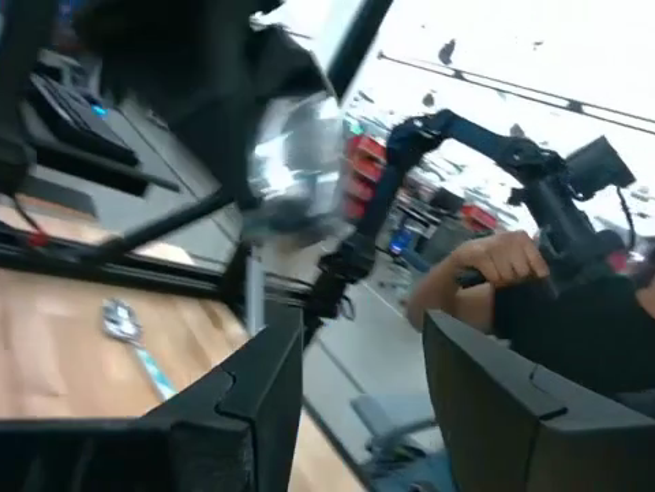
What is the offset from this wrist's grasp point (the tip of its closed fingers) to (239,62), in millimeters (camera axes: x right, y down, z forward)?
(-39, -83, 41)

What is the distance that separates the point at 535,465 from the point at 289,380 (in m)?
0.042

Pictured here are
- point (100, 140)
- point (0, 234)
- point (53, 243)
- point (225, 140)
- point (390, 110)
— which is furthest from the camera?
point (390, 110)

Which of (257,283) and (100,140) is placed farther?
(100,140)

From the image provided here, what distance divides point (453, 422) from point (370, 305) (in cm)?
424.5

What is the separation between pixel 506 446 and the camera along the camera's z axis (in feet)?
0.221

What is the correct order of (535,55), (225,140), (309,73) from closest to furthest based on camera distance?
1. (225,140)
2. (309,73)
3. (535,55)

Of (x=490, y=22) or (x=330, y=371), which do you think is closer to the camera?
(x=330, y=371)

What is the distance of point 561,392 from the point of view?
0.214 ft

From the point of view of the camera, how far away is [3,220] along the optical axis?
0.536m

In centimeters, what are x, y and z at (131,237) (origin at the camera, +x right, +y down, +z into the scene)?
(-25.9, -1.2, 58.2)

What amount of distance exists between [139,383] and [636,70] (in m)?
4.058

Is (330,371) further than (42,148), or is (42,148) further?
(330,371)

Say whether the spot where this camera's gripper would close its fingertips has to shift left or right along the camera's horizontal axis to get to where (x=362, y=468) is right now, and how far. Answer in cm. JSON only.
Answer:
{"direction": "right", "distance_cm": 3.1}

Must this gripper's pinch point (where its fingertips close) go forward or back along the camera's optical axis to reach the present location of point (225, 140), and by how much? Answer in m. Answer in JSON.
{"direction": "forward", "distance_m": 0.036}

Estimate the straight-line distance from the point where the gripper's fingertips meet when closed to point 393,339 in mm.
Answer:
3740

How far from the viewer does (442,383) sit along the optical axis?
91mm

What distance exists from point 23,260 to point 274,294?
0.410 m

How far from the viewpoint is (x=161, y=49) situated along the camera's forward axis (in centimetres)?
15.2

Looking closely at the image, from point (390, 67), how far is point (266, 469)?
15.849 feet

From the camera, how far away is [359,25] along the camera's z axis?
638 millimetres

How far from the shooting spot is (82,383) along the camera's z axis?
1.328 feet

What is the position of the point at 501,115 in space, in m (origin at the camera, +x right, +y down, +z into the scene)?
(1.516, -1.136, 3.857)

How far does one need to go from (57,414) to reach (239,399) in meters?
0.384

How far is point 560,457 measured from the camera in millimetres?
55

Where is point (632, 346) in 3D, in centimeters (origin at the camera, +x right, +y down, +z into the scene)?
(43.3, 14.3, 62.3)

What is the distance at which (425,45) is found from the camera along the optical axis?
4268mm
